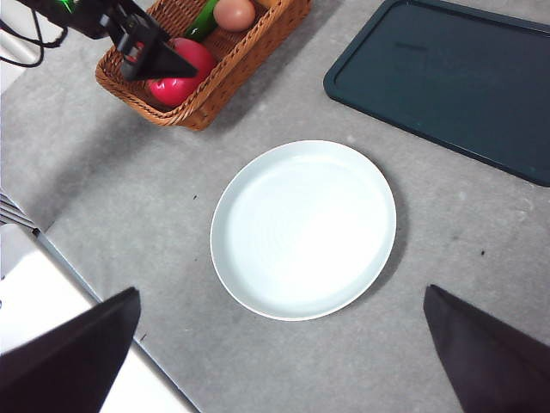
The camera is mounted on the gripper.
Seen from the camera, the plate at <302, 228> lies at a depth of 15.1 inches.
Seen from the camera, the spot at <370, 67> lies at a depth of 17.3 inches.
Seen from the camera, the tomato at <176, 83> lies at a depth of 17.8 inches.
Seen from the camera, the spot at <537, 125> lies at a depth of 13.8 inches.
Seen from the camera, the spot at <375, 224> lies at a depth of 14.2 inches.
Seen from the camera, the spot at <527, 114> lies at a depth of 14.1 inches.
